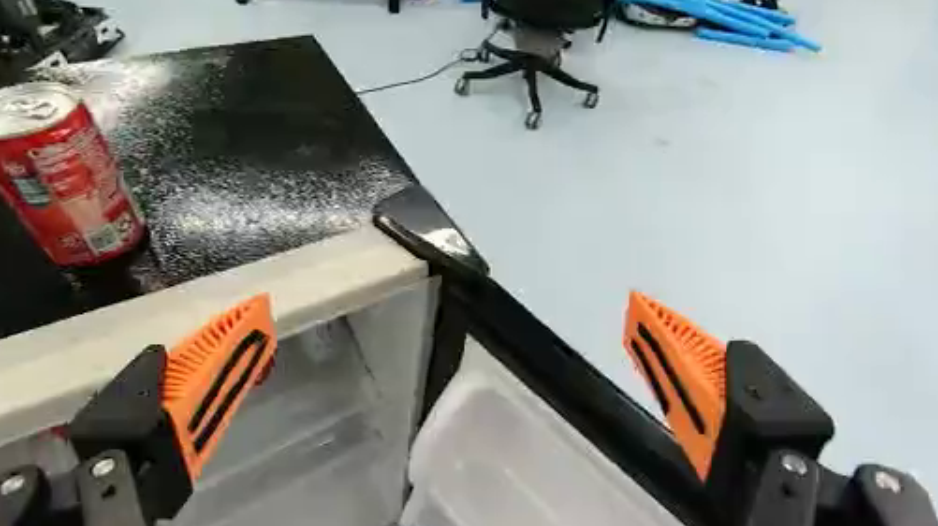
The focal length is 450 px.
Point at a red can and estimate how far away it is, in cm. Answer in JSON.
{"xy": [34, 139], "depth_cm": 22.8}
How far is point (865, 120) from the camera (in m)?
2.249
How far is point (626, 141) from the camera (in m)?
1.905
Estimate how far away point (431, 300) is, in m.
0.340
